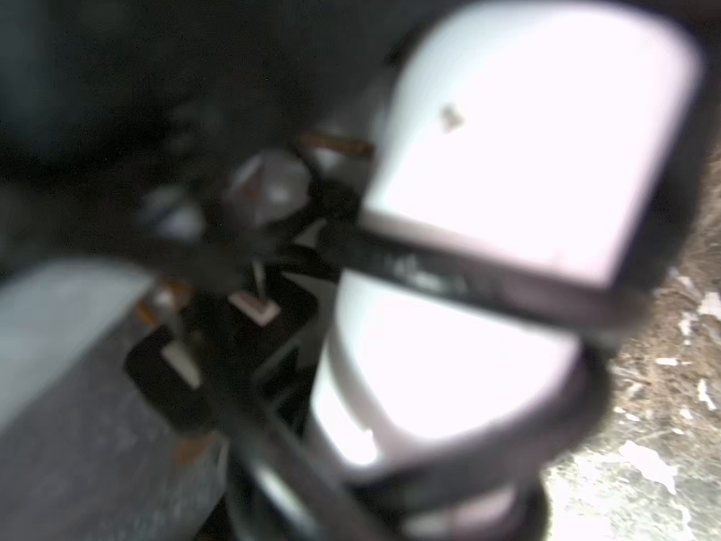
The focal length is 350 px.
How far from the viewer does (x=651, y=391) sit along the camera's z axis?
0.22 metres

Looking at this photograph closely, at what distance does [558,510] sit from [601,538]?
23 millimetres

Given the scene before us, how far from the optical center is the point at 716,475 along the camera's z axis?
0.20m

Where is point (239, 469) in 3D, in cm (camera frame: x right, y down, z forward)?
(-2.2, 3.4, 6.1)

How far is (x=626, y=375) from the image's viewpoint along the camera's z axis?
0.23 metres

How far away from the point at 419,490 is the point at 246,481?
0.03 m

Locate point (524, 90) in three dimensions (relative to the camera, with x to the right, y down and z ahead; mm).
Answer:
(22, -22, 51)

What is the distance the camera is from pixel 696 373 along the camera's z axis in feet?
0.69

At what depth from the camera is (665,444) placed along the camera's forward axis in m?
0.21

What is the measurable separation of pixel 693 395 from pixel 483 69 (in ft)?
0.81

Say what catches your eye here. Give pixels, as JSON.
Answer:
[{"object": "white hair dryer", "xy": [512, 162]}]

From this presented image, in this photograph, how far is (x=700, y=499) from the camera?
0.20m

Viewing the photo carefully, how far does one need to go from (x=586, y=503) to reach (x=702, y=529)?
50 mm

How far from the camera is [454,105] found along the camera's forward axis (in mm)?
53

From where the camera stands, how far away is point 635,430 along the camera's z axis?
22.0 centimetres
